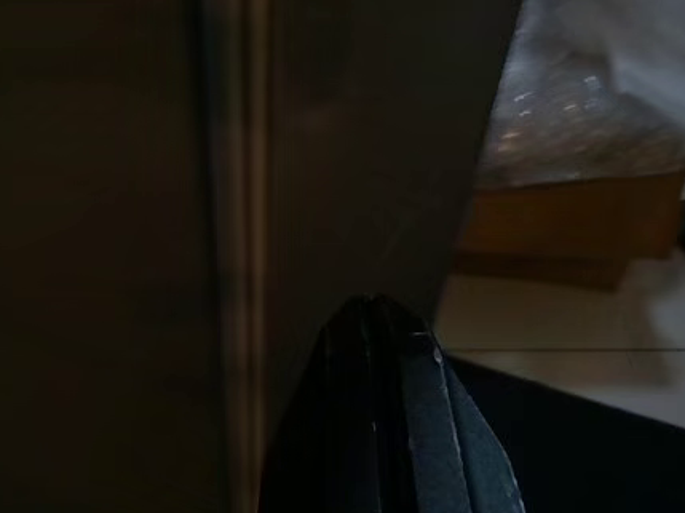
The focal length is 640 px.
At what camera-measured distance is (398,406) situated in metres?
0.079

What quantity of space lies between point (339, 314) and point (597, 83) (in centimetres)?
85.6

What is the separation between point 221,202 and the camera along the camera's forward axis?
114 mm

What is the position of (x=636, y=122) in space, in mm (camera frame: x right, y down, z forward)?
(385, -177, 842)

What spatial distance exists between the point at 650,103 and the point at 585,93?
0.287ft

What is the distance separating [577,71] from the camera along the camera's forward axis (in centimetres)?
85.2

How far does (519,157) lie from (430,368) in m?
0.795

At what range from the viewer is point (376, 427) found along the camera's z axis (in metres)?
0.078

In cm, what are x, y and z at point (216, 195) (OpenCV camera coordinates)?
(-2.3, -1.1, 11.3)

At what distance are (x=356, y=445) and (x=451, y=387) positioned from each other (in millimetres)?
15

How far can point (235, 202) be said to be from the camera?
0.375ft

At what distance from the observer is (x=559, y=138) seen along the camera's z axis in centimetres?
83.7

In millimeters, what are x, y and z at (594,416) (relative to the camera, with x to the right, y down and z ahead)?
(358, 227, 923)

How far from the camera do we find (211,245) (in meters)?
0.121

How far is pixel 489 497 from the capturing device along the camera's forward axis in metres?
0.070

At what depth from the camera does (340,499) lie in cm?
7.0
